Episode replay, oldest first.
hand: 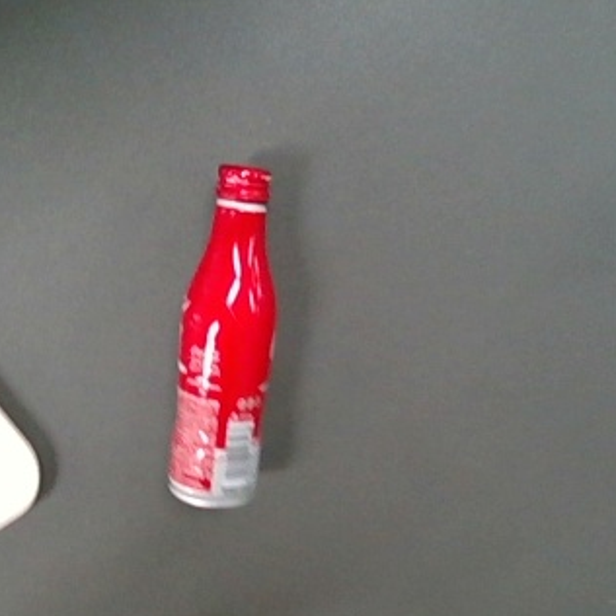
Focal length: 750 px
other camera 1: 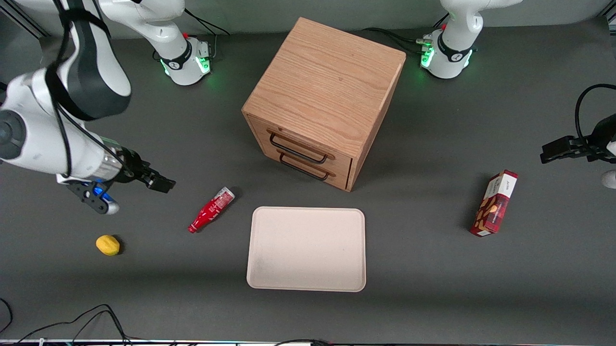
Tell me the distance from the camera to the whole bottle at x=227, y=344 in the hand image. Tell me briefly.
393mm from the camera.

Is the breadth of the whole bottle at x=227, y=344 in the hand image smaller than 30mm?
nope

